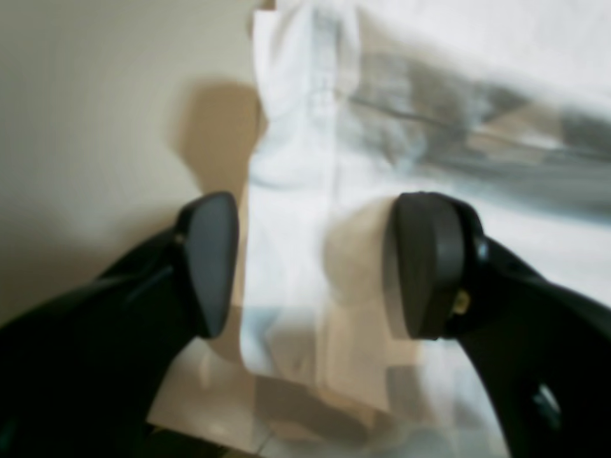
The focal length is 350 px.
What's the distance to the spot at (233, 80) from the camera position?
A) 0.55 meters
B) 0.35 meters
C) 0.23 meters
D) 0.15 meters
D)
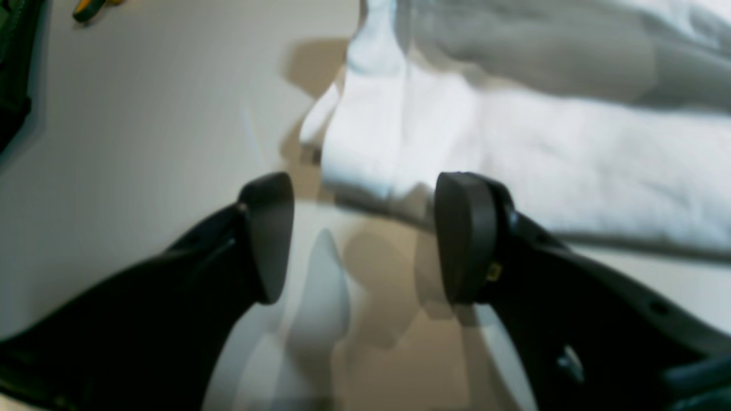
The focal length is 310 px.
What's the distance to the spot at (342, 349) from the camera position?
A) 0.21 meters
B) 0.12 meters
B)
